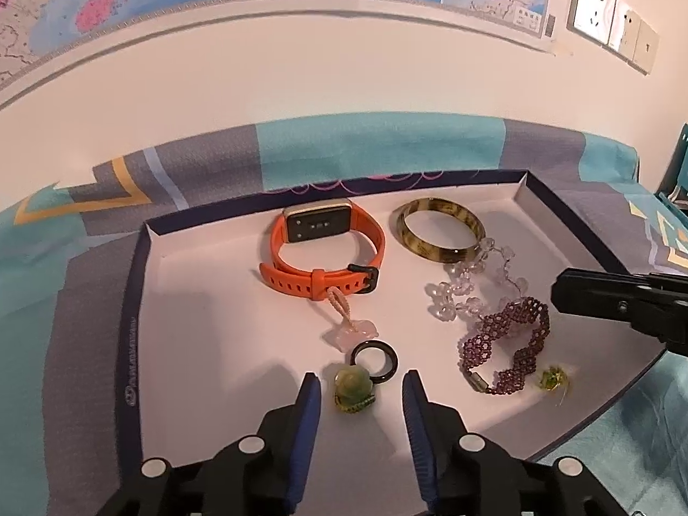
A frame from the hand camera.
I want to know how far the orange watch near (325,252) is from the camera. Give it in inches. Somewhere near 7.9 inches.
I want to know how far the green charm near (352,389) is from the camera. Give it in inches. Somewhere near 5.4 inches.
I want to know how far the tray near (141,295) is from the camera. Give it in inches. Somewhere near 5.8 inches.
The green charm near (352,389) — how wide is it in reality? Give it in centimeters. About 1.7 centimeters, judging by the image.
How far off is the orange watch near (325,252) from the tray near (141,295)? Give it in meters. About 0.111 meters.
